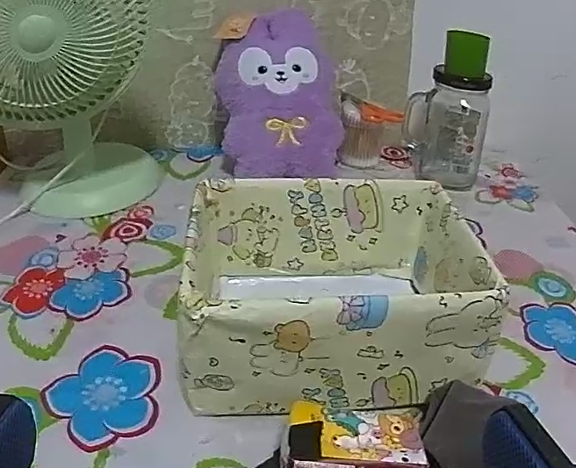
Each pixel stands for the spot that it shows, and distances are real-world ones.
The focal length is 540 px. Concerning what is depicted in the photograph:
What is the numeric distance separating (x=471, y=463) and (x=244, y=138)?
429 mm

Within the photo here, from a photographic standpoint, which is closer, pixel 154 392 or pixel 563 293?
pixel 154 392

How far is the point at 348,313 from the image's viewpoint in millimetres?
291

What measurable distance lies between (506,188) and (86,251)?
0.51 meters

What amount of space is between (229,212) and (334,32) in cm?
36.3

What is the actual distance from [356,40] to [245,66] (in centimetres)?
17.0

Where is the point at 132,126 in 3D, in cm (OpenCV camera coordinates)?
(-20.9, -14.6, 69.9)

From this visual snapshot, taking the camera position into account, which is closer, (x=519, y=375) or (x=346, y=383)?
(x=346, y=383)

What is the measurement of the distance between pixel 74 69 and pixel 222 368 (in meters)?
0.30

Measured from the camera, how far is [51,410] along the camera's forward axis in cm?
32.9

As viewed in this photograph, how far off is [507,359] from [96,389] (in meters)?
0.31

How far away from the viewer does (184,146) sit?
721mm

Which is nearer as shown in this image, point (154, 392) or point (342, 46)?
point (154, 392)

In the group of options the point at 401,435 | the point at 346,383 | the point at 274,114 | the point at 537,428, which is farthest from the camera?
the point at 274,114

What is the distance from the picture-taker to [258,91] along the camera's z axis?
588 mm

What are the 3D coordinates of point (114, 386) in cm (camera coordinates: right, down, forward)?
(-12.1, 10.7, 35.5)

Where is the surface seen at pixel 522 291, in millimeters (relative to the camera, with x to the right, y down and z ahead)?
(218, 53, 466)

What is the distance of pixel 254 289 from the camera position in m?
0.44

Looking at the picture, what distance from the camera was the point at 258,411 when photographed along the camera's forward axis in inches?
13.05

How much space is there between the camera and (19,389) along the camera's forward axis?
34.1 cm

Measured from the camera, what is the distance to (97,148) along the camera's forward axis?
0.65 meters

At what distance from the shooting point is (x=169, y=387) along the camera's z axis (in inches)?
14.09

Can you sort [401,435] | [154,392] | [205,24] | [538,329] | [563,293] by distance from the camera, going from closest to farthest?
[401,435] < [154,392] < [538,329] < [563,293] < [205,24]
